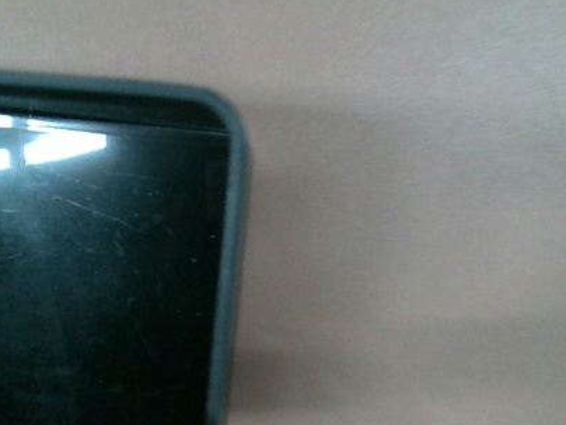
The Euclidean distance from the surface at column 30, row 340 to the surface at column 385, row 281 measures 16.0 cm.
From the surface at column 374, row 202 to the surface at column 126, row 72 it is 11.9 cm.
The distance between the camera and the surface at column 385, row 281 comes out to 23.5 cm.
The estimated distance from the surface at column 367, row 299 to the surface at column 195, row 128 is 10.3 cm.
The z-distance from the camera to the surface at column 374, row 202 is 23.2 cm.
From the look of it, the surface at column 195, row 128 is 22.1 cm from the camera.
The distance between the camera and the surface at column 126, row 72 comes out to 23.1 cm.
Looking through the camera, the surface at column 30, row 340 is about 23.2 cm away.
